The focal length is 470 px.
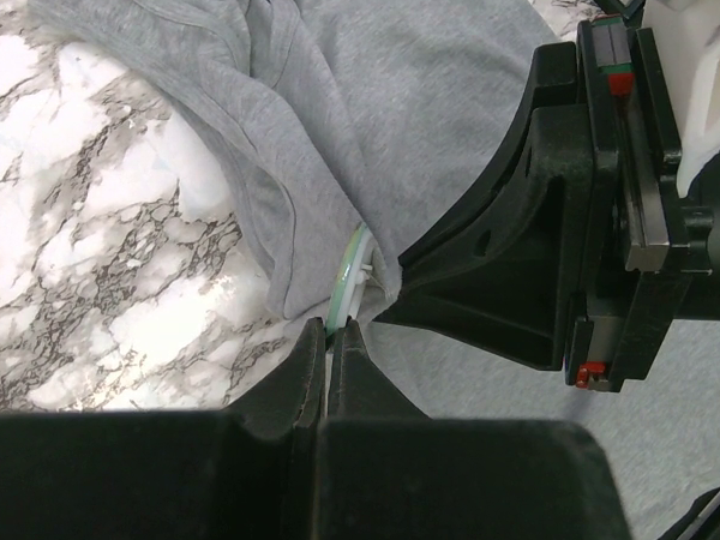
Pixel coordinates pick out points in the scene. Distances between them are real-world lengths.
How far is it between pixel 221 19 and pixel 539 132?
0.788ft

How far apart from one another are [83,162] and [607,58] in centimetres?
28.3

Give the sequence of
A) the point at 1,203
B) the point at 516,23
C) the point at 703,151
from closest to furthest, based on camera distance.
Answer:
the point at 703,151 < the point at 1,203 < the point at 516,23

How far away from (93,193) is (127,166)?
0.087 feet

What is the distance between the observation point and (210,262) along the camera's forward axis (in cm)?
29.5

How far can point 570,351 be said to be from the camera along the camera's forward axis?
14.7 cm

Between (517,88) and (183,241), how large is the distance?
0.254 m

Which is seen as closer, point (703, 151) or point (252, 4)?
point (703, 151)

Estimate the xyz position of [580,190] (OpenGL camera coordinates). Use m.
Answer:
(0.048, 0.017, -0.103)

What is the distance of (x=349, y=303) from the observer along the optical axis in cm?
13.6

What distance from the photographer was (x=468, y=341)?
0.187 m

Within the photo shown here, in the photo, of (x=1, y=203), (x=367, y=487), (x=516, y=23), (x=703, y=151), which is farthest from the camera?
(x=516, y=23)

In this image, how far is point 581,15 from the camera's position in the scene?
35.0 cm

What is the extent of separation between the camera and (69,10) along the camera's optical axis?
272 millimetres

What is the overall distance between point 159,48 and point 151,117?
1.58 inches

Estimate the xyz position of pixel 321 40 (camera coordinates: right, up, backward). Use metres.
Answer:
(-0.025, 0.148, -0.302)

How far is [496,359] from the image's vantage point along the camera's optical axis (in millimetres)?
330

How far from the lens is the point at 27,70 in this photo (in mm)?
276

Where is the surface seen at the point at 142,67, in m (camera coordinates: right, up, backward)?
(-0.131, 0.122, -0.279)

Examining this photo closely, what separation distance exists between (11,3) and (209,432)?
0.354 metres

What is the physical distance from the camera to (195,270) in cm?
29.4

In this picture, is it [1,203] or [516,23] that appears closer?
[1,203]

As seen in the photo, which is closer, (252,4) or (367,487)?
(367,487)
